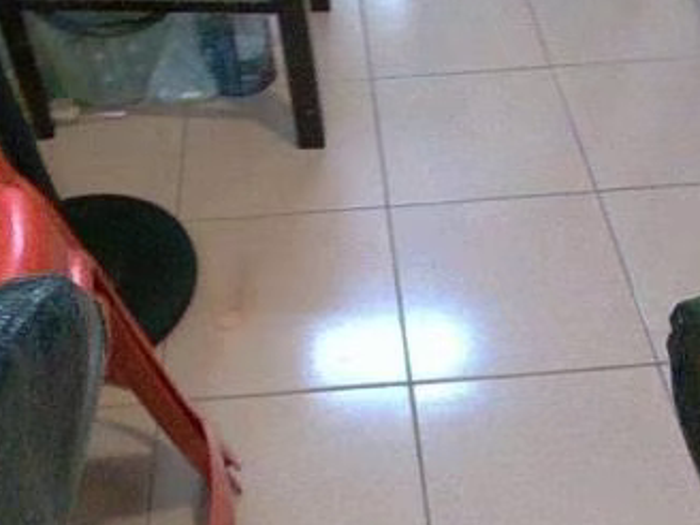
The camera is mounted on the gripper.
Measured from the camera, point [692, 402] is 3.8in away.
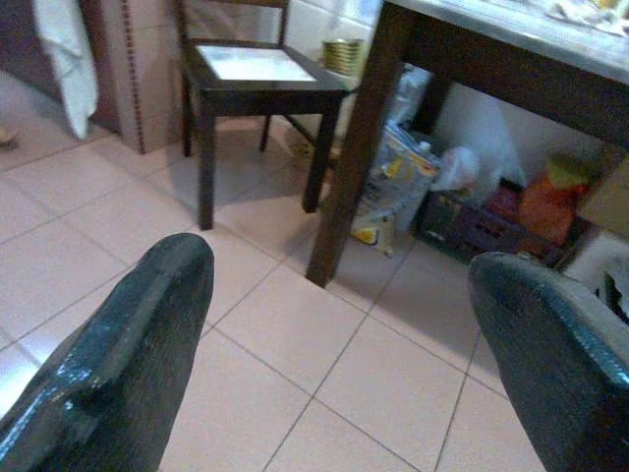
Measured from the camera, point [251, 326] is 36.1in away.
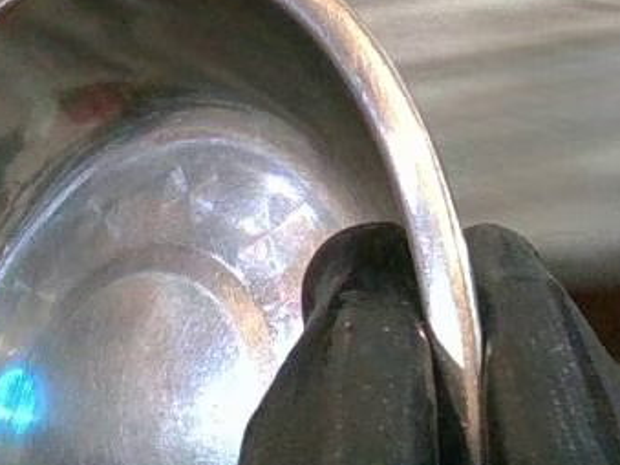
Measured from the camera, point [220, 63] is 5.2in away.
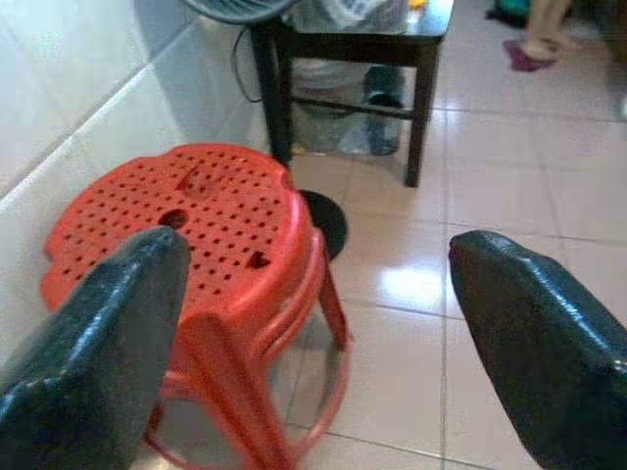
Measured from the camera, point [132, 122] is 24.5in away.
